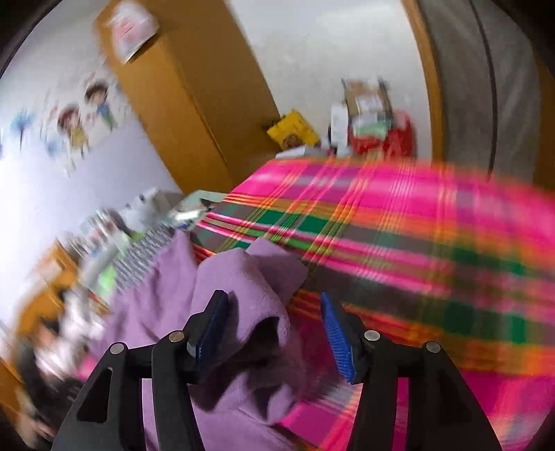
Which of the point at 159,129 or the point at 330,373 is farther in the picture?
the point at 159,129

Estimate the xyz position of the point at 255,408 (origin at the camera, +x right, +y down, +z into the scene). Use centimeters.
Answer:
(-1.6, 12.6, 12.1)

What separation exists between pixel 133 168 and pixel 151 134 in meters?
0.496

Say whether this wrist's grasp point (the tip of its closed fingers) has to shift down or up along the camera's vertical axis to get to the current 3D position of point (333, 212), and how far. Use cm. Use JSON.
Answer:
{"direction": "up", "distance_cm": 7.4}

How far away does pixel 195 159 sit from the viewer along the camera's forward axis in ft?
3.603

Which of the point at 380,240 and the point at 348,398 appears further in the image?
the point at 380,240

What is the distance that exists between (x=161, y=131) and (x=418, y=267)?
4.298 feet

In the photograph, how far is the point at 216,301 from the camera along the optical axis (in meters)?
0.097

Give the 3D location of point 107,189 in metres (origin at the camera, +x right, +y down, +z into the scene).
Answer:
(-1.276, -0.365, 1.204)

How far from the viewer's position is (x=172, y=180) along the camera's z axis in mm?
1634

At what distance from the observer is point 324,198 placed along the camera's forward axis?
329mm

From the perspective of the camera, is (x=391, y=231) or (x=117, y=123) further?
(x=117, y=123)

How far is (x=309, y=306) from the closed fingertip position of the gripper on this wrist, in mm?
92

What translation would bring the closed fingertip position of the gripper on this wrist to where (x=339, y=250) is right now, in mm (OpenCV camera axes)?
(73, -22, 117)

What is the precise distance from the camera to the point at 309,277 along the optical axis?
0.236 m

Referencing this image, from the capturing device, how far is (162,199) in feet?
4.538

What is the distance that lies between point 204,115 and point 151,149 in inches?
33.03

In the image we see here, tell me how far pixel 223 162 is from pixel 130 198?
0.928 m

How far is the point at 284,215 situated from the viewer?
33.3 cm

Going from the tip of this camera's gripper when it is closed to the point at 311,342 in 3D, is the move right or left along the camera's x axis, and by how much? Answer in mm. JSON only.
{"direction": "right", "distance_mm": 31}

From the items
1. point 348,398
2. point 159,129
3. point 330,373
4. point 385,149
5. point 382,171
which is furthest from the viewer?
point 159,129

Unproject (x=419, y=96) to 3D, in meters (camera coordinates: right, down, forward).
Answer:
(0.683, -0.676, 0.685)

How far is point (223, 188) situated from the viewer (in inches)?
47.51

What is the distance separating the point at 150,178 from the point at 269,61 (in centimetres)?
125.1

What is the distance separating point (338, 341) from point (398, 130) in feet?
3.163

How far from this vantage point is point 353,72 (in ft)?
2.613

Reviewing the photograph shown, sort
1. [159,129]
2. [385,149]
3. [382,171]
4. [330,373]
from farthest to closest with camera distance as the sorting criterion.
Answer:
[159,129]
[385,149]
[382,171]
[330,373]
